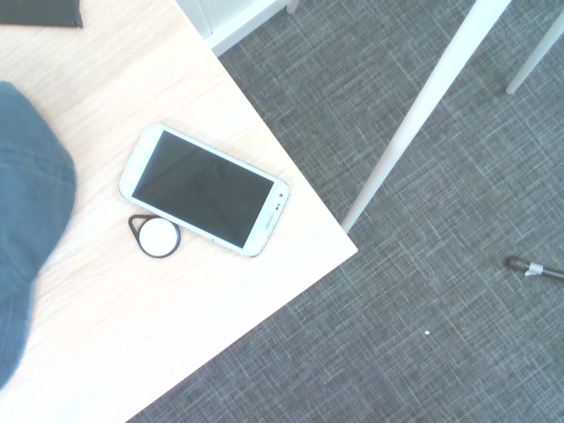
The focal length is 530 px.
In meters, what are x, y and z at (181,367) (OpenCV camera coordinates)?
(-0.082, 0.131, 0.435)

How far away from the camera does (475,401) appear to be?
119.9cm

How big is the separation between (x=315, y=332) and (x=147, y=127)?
0.86 metres

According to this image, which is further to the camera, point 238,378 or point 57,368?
point 238,378

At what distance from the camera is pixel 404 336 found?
120.6cm

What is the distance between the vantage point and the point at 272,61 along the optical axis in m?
1.26

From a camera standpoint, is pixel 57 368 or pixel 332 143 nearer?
pixel 57 368

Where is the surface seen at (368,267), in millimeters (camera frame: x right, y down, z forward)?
(194, 139, 1214)

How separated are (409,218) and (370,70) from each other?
0.36m

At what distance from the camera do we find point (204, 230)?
43.0cm

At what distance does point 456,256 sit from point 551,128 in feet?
1.19

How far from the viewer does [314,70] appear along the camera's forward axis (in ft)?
4.13

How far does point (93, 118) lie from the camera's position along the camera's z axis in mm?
446

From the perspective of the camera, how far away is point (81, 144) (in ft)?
1.46

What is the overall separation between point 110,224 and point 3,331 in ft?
0.37

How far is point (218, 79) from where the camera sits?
17.53 inches

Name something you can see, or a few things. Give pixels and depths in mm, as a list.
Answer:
- round tag [159,237]: 435 mm
- phone [208,189]: 431 mm

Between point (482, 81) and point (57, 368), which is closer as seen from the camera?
point (57, 368)
